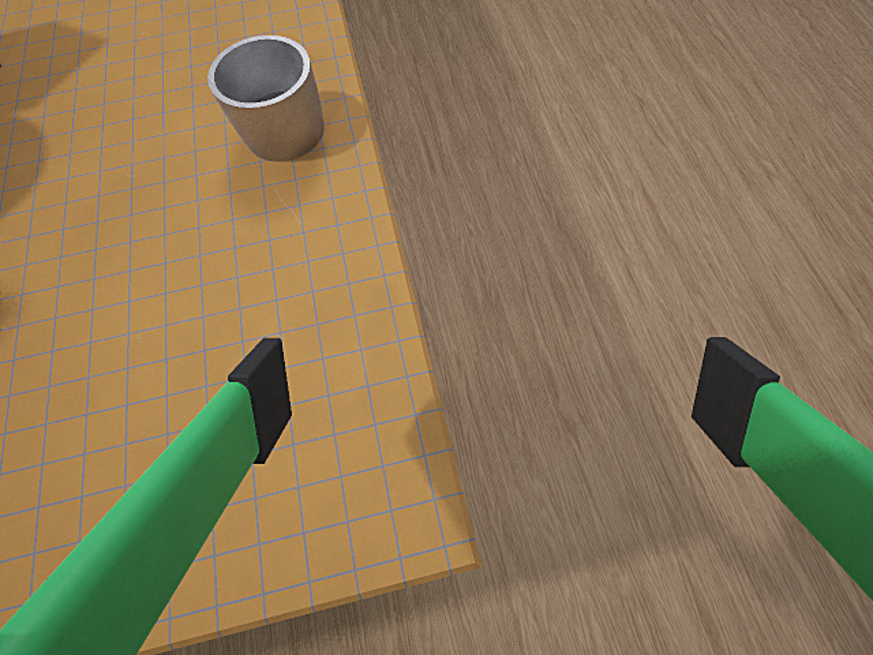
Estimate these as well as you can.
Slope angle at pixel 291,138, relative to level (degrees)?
roughly 85 deg
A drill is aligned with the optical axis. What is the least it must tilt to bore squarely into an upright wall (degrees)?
roughly 66 deg
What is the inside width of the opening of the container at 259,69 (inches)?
roughly 1.5 in
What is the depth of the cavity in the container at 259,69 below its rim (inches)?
roughly 1.0 in
